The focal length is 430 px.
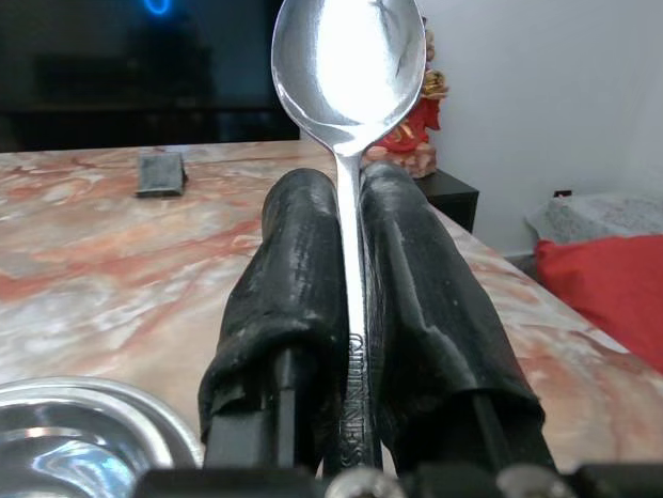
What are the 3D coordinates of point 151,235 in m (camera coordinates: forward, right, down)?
(0.475, -0.201, -0.014)

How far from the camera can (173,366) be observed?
0.957ft

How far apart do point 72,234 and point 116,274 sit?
0.122 meters

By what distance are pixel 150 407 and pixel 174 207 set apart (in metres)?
0.374

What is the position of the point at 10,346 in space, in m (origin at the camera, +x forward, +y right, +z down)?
(0.305, -0.230, 0.070)

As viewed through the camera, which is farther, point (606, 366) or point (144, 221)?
point (144, 221)

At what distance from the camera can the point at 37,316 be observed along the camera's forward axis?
0.337 meters

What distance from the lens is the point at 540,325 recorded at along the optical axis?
34.7 cm

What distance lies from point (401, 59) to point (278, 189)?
0.051m

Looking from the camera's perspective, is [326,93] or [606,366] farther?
[606,366]

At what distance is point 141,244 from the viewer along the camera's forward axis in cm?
45.5

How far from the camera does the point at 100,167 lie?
0.716 meters

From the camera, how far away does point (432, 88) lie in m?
1.160

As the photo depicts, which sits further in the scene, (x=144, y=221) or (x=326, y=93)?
(x=144, y=221)

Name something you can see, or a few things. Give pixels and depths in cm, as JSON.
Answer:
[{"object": "spoon", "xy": [347, 65], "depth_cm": 11.2}]

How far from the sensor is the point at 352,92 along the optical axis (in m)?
0.111

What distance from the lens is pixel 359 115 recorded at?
11.1cm
